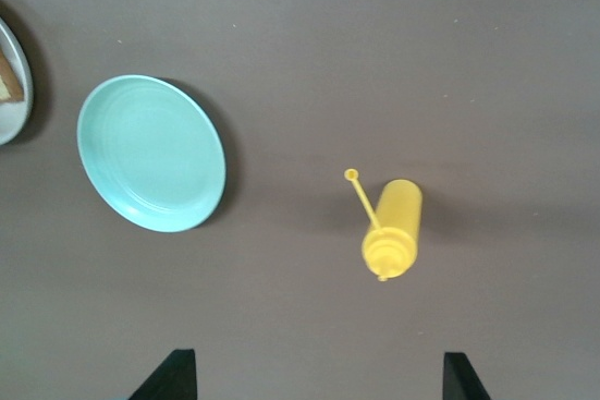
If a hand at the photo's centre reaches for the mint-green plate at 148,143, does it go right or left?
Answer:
left
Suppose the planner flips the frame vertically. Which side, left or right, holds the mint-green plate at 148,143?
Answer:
left
